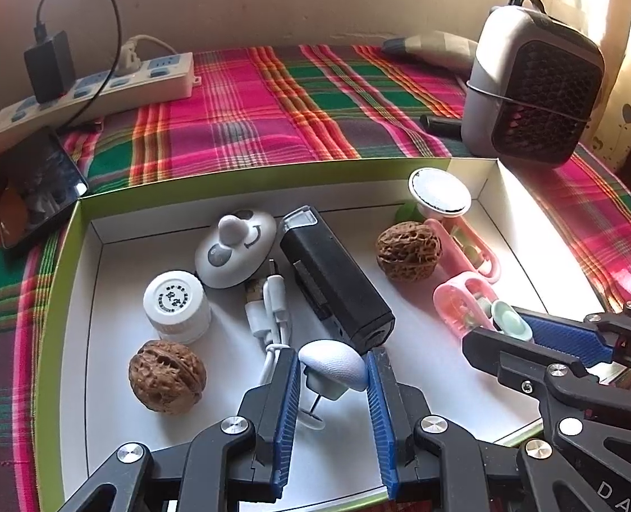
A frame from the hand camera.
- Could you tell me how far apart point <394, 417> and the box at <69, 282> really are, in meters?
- around 0.141 meters
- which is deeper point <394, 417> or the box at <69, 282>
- the box at <69, 282>
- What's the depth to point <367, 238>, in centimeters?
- around 18.4 centimeters
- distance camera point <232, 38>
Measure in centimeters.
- around 39.6 centimeters
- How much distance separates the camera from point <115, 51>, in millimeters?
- around 346 millimeters
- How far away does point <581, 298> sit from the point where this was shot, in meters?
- around 0.135 meters
